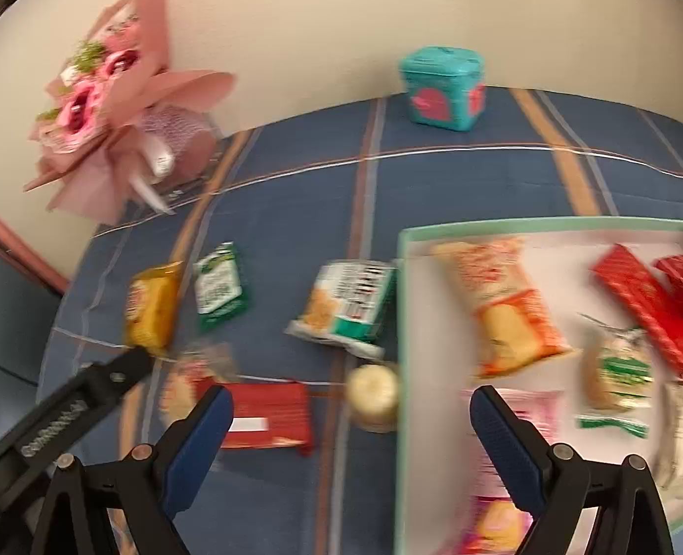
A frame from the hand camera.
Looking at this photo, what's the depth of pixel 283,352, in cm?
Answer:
Approx. 22 centimetres.
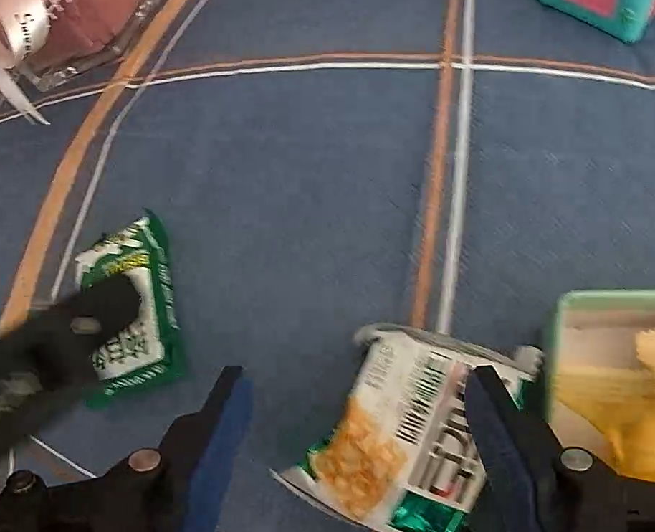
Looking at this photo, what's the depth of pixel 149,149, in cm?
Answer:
Approx. 22 centimetres.
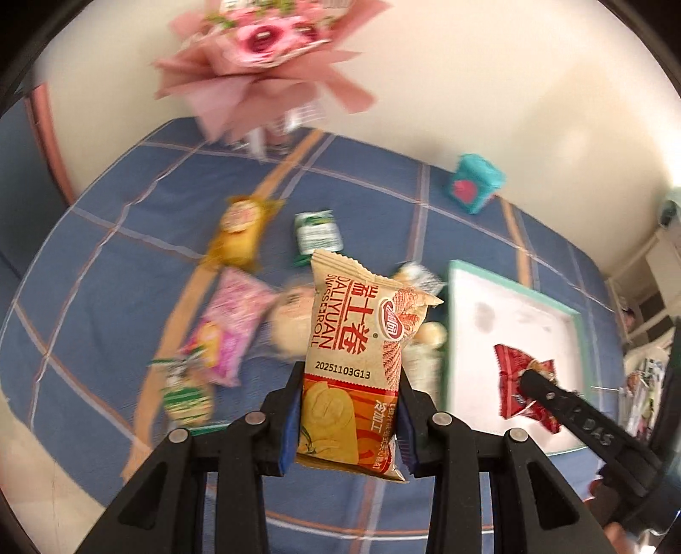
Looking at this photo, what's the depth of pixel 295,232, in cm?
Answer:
Approx. 32 centimetres.
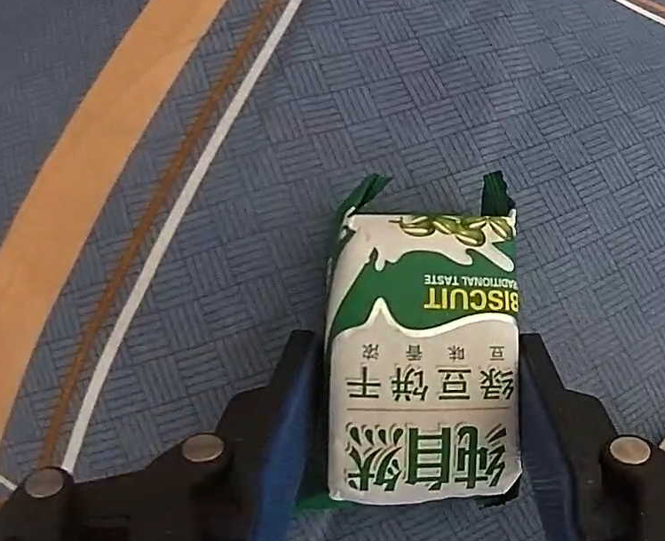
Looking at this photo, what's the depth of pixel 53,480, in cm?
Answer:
Approx. 7 centimetres.
